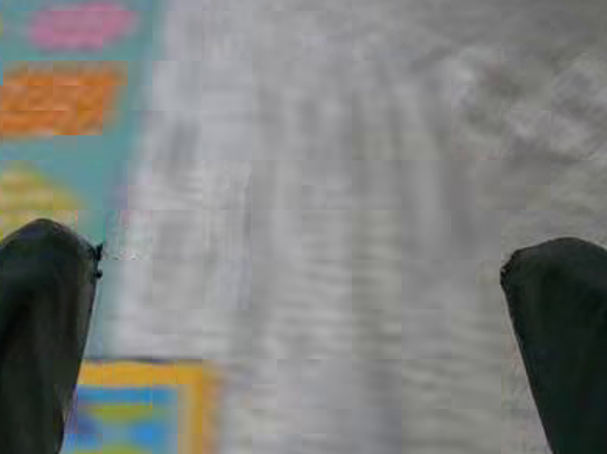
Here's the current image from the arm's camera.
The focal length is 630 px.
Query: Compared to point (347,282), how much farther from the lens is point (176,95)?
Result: 0.176 m
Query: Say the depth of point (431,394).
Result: 0.370 m
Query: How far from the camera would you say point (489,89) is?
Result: 0.639 m
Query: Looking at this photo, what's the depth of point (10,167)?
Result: 0.513 m
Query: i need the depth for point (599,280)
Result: 0.085 m
